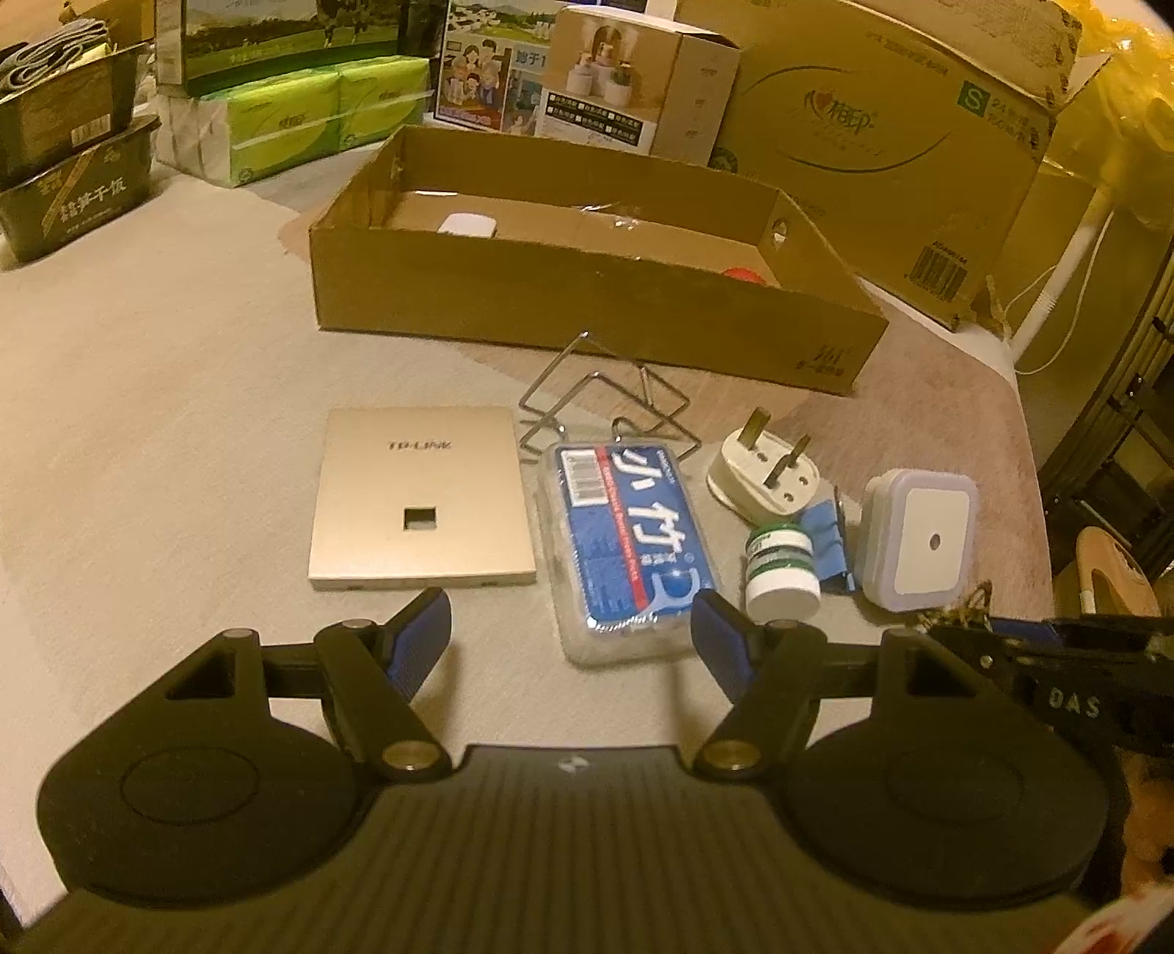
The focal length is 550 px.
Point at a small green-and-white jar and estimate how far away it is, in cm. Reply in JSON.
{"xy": [780, 573], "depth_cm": 19.8}
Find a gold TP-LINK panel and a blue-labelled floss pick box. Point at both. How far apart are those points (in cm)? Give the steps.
Gold TP-LINK panel: at (420, 503), depth ≈ 21.0 cm
Blue-labelled floss pick box: at (628, 540), depth ≈ 19.1 cm
Difference across the image ≈ 8.0 cm
Depth difference = 21.0 - 19.1 = 1.9 cm
Total distance = √(difference across the image² + depth difference²) = √(8.0² + 1.9²) = 8.2 cm
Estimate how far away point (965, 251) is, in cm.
41.2
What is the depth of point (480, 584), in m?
0.201
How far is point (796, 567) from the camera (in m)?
0.198
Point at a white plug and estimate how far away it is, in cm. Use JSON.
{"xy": [764, 474], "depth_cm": 24.4}
